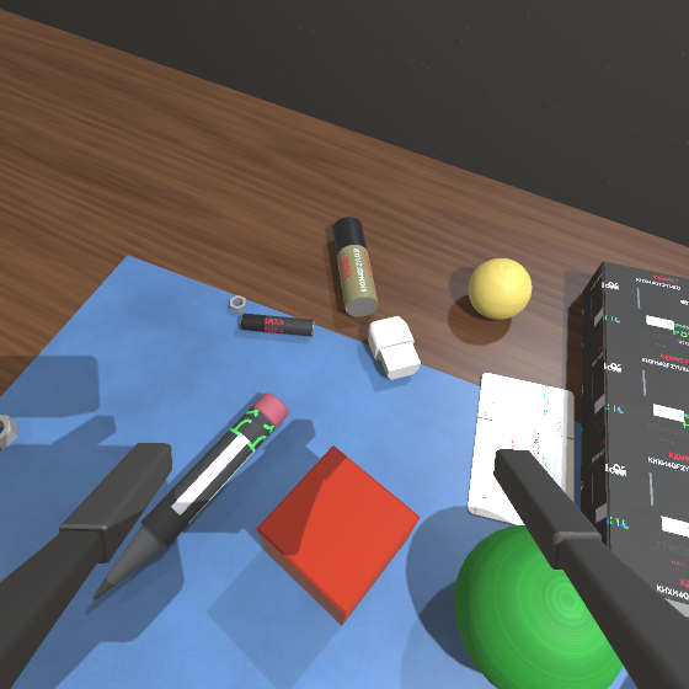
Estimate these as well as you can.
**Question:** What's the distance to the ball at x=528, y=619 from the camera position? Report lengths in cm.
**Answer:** It's roughly 18.5 cm from the lens.

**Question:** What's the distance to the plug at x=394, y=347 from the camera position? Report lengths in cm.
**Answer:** It's roughly 30.4 cm from the lens.

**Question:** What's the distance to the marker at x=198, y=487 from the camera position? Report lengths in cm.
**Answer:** It's roughly 25.2 cm from the lens.

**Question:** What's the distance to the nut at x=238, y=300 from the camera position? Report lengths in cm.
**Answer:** It's roughly 33.4 cm from the lens.

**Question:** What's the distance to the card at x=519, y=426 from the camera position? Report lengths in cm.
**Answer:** It's roughly 29.4 cm from the lens.

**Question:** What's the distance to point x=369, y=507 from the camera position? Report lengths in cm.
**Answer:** It's roughly 21.9 cm from the lens.

